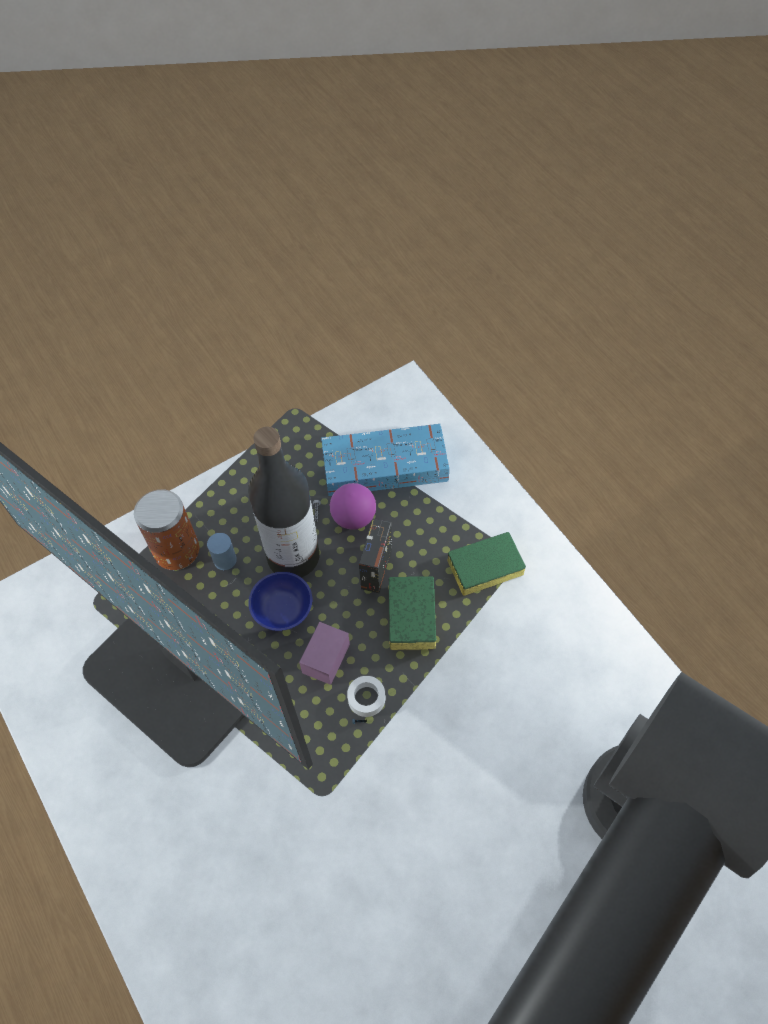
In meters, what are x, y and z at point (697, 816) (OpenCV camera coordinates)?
(0.213, 0.207, 0.630)

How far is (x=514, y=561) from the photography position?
50.88 inches

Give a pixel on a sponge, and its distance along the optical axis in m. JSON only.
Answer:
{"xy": [486, 563], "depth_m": 1.292}

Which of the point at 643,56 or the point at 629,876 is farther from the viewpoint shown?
the point at 643,56

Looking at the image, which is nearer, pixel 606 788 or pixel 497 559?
pixel 606 788

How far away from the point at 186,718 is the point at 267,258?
1.99 meters

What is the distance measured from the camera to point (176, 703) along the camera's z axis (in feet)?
4.00

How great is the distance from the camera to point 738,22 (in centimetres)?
334.4

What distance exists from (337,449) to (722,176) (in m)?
2.26

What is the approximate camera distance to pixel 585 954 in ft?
2.03

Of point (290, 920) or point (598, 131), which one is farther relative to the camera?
point (598, 131)

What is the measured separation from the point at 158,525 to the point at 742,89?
2957 mm

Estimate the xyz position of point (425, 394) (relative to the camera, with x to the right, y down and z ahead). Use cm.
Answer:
(6.6, -18.7, 147.2)

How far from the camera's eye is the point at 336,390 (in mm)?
2629

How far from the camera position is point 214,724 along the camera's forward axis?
1.20m

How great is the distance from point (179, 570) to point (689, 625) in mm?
1407

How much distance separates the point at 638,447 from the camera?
2515 mm

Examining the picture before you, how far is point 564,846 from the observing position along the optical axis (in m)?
1.13

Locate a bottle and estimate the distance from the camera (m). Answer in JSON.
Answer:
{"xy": [282, 508], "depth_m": 1.149}
